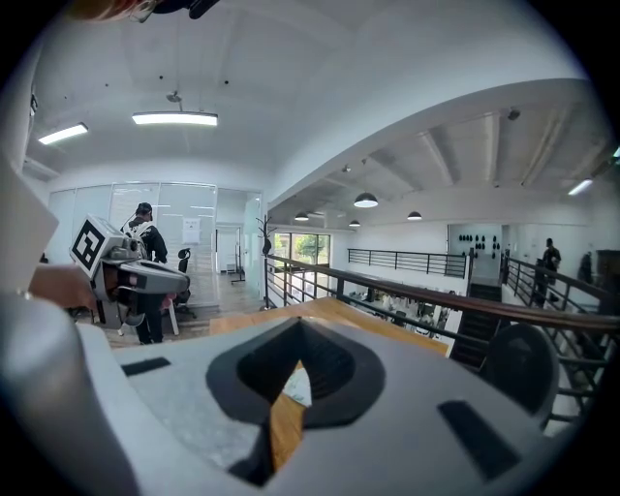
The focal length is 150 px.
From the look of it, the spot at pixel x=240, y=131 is 2.35 meters from the camera.
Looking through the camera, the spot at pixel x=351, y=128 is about 1.11 meters away.
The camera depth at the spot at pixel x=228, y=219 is 4.17 meters.
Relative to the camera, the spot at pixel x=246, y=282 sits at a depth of 3.70 meters.
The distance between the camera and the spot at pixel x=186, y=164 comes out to 2.06 meters.
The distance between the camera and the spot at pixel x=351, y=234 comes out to 7.95 meters.
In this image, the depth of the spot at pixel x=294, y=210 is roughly 5.77 meters.
